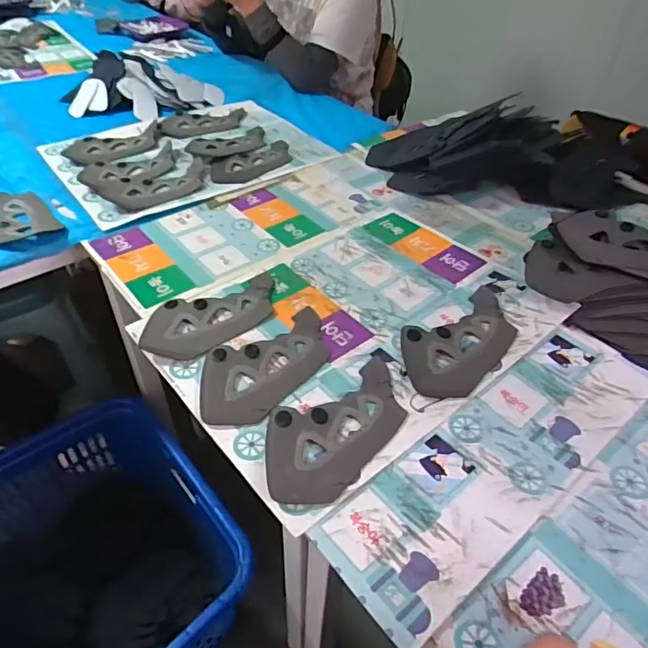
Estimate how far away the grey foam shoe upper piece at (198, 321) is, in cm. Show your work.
Edge pixels: (138, 344), (272, 303)
Physical span ≈ 19.9 cm
Span in the image = √((272 - 138)² + (344 - 303)²) = 140 px
Focal length ≈ 520 px
Depth = focal length × physical span / span in the image = 520 × 19.9 / 140 = 73.9 cm
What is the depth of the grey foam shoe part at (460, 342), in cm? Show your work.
Edge pixels: (409, 380), (513, 326)
Physical span ≈ 16.1 cm
Span in the image = √((513 - 409)² + (380 - 326)²) = 117 px
Depth = focal length × physical span / span in the image = 520 × 16.1 / 117 = 71.6 cm
